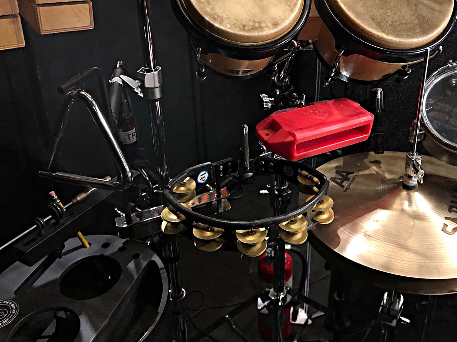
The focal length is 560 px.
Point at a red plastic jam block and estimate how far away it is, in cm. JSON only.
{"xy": [314, 128], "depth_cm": 92.0}
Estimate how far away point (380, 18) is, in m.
0.898
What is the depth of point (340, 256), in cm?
92.4
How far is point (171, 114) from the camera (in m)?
1.251
